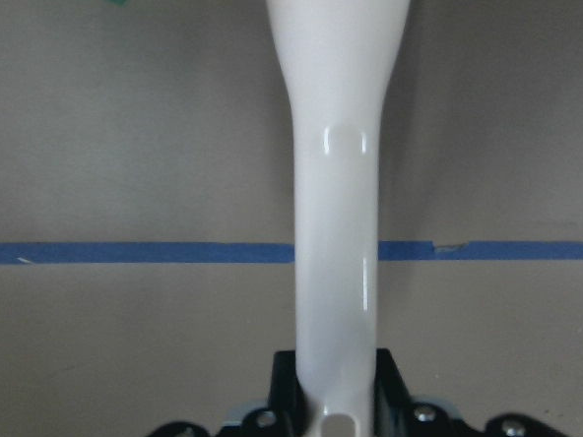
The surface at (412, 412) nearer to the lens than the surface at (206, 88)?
Yes
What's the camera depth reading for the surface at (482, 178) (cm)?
Roughly 19.0 cm
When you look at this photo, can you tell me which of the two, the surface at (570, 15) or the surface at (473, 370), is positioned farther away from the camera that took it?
The surface at (473, 370)
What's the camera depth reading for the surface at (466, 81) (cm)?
Roughly 17.2 cm
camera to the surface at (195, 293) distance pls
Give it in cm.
Roughly 20.3 cm
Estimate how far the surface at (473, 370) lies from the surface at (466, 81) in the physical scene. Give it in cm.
Roughly 15.0 cm
